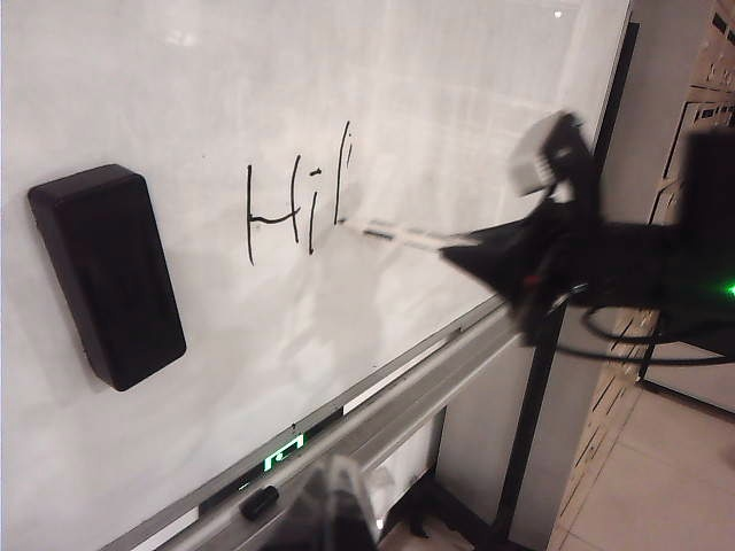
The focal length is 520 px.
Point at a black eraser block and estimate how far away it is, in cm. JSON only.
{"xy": [95, 220], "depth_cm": 26.2}
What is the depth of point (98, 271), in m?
0.273
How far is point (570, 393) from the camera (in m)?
1.294
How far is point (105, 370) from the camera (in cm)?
30.4
